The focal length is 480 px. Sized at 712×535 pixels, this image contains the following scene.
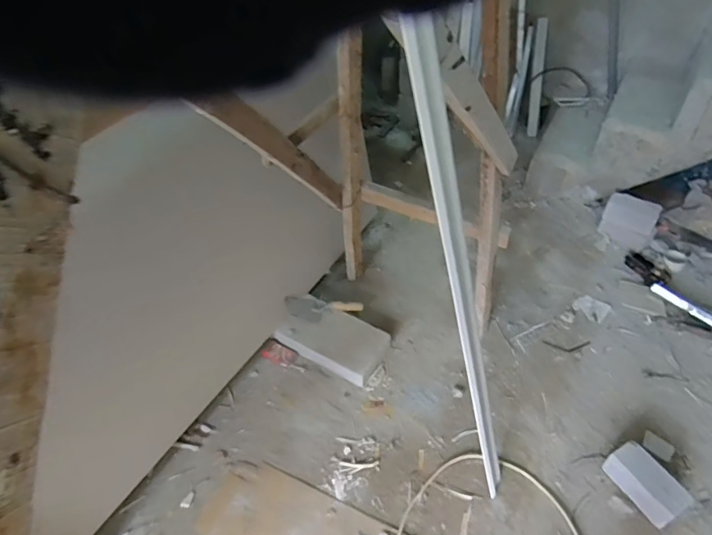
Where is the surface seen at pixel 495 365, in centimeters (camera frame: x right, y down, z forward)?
(50.4, 35.2, 169.5)

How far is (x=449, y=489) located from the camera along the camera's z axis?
139.8 cm

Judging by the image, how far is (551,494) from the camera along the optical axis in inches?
54.08

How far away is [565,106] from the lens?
250.3 cm

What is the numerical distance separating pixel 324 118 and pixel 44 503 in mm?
1213

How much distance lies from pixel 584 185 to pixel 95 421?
7.017ft

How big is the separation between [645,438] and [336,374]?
102.6 centimetres

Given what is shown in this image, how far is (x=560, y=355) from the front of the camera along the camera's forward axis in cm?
169.1

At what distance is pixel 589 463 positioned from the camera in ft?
4.75

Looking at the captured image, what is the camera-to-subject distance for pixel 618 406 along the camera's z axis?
1566 millimetres

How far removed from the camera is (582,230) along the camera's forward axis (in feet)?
7.08

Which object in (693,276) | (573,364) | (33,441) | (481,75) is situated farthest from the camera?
(693,276)

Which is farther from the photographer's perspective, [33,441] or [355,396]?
[355,396]

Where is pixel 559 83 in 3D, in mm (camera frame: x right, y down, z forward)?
(1119, -1009, 2569)

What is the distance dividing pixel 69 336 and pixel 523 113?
2.41 m

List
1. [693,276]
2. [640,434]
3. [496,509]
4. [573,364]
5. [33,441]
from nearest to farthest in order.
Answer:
[33,441] < [496,509] < [640,434] < [573,364] < [693,276]

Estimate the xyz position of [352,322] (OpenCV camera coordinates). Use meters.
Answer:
(-0.008, 0.198, 1.736)

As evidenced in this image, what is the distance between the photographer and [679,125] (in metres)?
1.82

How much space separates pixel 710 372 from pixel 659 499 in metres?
0.62

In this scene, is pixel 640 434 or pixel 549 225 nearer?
pixel 640 434

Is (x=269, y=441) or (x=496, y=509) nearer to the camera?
(x=496, y=509)

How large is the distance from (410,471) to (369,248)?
0.97 m

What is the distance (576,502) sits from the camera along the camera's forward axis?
4.481ft
